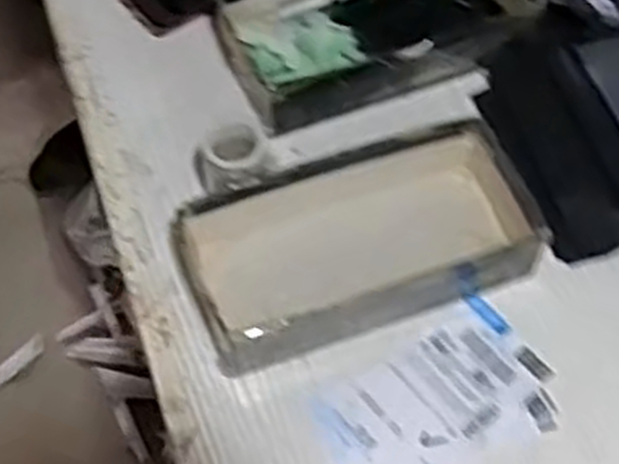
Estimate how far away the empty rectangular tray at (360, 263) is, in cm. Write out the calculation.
Edge pixels: (195, 296), (523, 183)
Real size ≈ 22.3 cm
Apparent size = sqrt((523 - 195)^2 + (296 - 183)^2) = 347 px
Focal length ≈ 970 px
Depth = focal length * real size / apparent size = 970 * 22.3 / 347 = 62.3 cm
